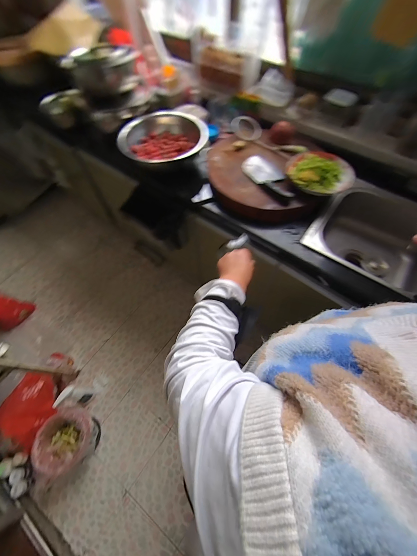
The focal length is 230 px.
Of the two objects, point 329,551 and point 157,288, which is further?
point 157,288

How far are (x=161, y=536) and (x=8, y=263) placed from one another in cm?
166.1

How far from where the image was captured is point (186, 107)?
2.907 ft

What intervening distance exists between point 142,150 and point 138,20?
47.3cm

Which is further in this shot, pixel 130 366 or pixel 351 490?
pixel 130 366

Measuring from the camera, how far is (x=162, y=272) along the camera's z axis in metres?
1.49

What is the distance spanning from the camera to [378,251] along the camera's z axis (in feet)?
2.85

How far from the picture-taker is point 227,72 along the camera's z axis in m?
0.88

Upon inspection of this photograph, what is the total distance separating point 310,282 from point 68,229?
5.267 feet

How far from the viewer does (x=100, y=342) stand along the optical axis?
51.54 inches

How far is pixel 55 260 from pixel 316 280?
1580mm

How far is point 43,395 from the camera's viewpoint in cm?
96.8

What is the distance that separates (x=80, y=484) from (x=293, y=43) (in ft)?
6.56

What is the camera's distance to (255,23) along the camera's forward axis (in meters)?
0.76

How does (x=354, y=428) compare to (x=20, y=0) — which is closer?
(x=354, y=428)

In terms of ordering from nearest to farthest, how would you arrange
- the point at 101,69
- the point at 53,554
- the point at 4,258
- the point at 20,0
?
1. the point at 101,69
2. the point at 53,554
3. the point at 20,0
4. the point at 4,258

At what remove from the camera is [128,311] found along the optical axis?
1.36 m

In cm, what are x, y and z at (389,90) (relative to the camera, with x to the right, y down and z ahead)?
(61.3, -63.5, 77.1)

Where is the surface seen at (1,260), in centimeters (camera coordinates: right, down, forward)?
(-130.7, -10.9, 143.3)

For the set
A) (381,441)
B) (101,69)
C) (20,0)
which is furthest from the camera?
(20,0)

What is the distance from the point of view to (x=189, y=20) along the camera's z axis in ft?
2.81

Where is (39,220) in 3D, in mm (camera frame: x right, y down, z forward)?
(-1166, -397, 1571)

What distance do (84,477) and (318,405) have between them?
1.35m
